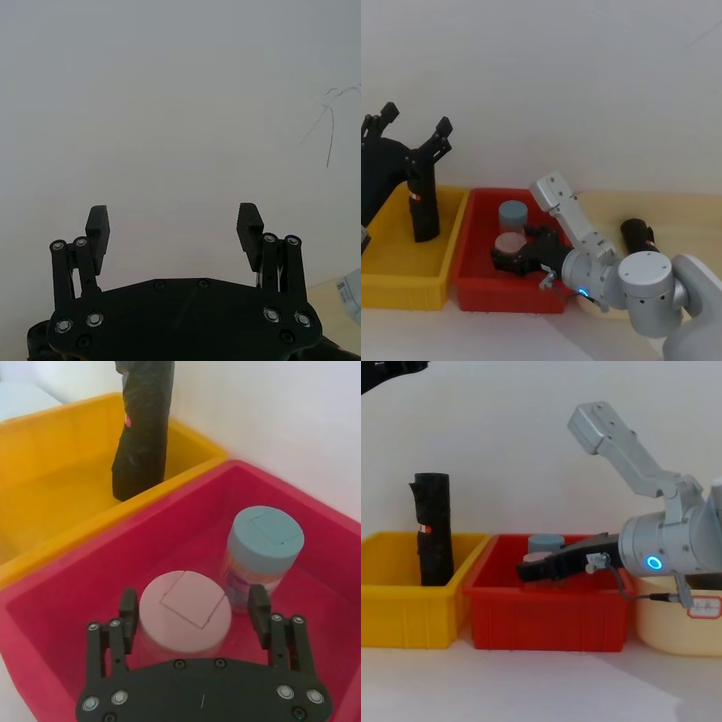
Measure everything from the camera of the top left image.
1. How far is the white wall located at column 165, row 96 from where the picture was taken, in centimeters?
About 38.2 cm from the camera.
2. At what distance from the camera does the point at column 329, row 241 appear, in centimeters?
I'd say 60.1 cm.
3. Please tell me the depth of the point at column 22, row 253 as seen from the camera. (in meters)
I'd say 0.324 m.
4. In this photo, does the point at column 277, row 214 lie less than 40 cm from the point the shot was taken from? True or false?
false
